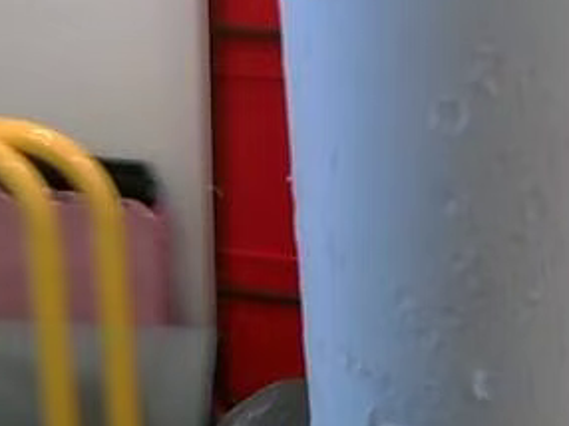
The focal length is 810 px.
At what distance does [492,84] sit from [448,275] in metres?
0.015

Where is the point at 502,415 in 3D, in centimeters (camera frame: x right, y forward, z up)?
(1.7, 6.1, -1.5)

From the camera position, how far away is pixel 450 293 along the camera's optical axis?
0.197 feet

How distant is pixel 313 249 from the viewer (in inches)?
2.50

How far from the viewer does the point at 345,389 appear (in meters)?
0.063

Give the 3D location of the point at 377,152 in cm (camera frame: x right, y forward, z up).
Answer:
(0.7, 6.0, 0.5)

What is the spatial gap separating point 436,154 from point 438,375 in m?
0.017

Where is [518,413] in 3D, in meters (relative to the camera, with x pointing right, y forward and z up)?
(0.018, 0.061, -0.015)

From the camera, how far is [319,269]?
0.207 feet

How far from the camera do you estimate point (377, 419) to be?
6.2cm

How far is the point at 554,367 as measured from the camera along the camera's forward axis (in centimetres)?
6.2

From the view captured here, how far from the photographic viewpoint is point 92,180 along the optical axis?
0.978m

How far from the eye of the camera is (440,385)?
0.060 meters

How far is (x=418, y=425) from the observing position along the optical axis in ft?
0.200
